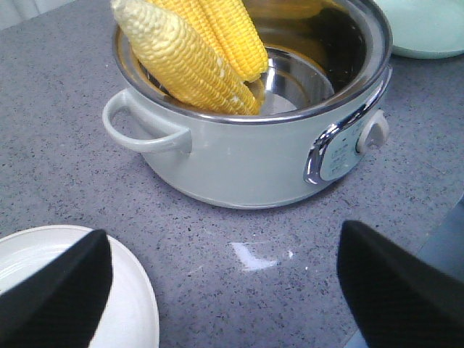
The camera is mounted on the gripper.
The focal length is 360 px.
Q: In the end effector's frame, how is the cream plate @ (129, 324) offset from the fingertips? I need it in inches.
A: left 2.8, down 6.0, forward 4.4
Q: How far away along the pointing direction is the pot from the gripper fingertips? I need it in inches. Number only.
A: 5.9
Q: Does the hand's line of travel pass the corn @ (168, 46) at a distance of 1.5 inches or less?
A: no
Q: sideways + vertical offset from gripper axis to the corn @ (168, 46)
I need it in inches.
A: left 1.3, up 2.1
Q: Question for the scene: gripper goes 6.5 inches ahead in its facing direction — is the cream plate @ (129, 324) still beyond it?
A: no
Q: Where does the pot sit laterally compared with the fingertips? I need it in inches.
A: right 1.5
